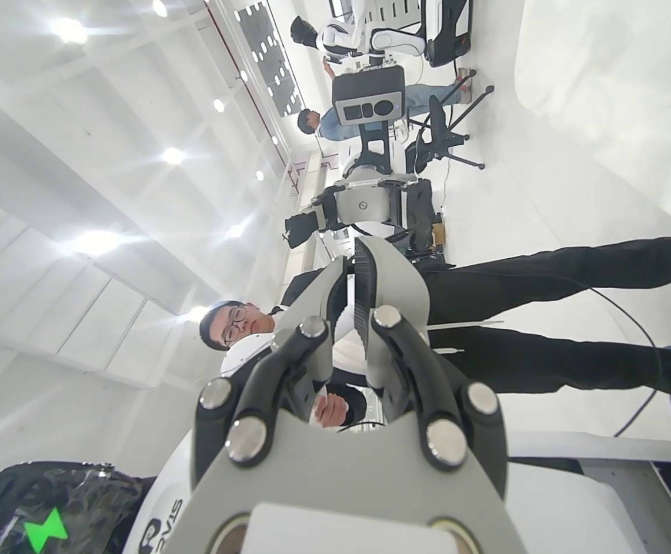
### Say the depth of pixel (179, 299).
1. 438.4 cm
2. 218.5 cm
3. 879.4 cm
1. 438.4 cm

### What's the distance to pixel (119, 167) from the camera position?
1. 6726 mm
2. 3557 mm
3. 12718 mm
2. 3557 mm

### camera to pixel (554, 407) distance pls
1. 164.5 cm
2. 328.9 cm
1. 164.5 cm

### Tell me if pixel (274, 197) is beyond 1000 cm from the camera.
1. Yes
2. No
2. No

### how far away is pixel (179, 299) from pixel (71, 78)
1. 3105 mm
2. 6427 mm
1. 3105 mm

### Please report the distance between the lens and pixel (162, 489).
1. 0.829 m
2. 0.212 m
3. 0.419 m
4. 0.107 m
3. 0.419 m

